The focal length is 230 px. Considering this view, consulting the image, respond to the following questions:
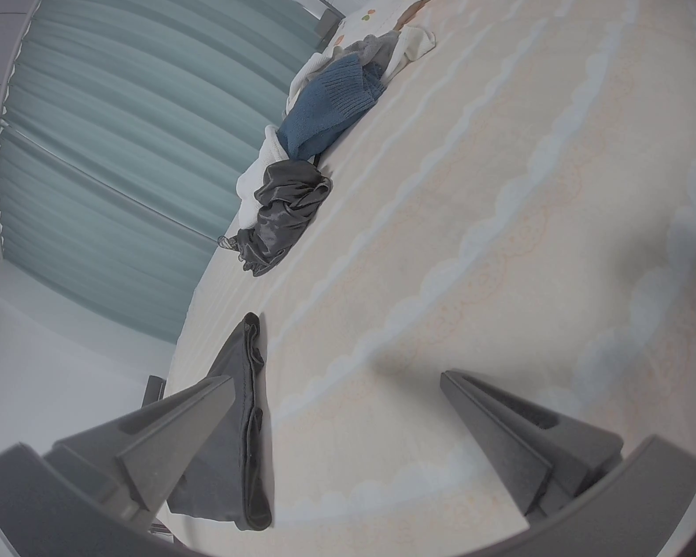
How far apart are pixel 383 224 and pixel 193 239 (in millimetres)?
1883

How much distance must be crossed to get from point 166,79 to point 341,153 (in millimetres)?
1555

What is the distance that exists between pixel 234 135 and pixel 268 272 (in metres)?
1.393

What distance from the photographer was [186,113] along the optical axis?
100.2 cm

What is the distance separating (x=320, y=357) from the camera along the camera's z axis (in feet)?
0.536

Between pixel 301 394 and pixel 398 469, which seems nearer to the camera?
pixel 398 469

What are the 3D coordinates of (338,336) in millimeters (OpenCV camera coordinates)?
(-6, 40, 157)

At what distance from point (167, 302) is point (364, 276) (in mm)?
2445

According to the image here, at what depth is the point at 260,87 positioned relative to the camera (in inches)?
41.47

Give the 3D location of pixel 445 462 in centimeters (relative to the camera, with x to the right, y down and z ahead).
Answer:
(4.0, 7.4, 7.5)

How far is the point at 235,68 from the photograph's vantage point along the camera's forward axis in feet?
3.055

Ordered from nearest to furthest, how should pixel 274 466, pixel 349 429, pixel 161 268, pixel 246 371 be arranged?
1. pixel 349 429
2. pixel 274 466
3. pixel 246 371
4. pixel 161 268

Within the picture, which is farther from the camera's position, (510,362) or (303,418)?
(303,418)

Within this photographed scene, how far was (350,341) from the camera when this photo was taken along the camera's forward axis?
0.147m

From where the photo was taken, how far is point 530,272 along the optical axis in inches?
3.19

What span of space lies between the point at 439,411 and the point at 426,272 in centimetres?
6.9

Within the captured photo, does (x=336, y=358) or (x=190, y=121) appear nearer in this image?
(x=336, y=358)

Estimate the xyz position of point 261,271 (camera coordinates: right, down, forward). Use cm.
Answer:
(-13.3, -1.0, 33.7)

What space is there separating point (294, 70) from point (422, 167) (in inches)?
59.46

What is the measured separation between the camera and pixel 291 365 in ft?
0.610

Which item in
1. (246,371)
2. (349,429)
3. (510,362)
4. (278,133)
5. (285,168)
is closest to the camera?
(510,362)

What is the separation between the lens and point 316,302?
195 mm

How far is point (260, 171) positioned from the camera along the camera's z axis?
301 mm
